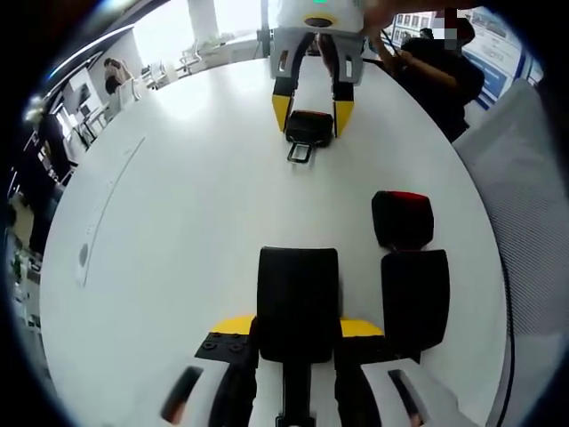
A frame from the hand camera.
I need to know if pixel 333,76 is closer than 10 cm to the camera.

No

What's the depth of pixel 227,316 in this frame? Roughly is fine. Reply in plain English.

From where the picture was taken, pixel 227,316 is about 12 cm away.

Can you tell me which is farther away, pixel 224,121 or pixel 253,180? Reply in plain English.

Of the pair pixel 224,121 and pixel 253,180, the one farther out is pixel 224,121.

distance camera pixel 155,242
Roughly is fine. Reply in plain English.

Pixel 155,242 has a depth from the camera of 15 cm.

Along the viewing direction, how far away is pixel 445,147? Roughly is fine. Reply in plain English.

Along the camera's viewing axis, pixel 445,147 is 21 cm out.

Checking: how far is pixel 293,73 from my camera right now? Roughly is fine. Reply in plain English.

The distance from the camera to pixel 293,73 is 15 cm.

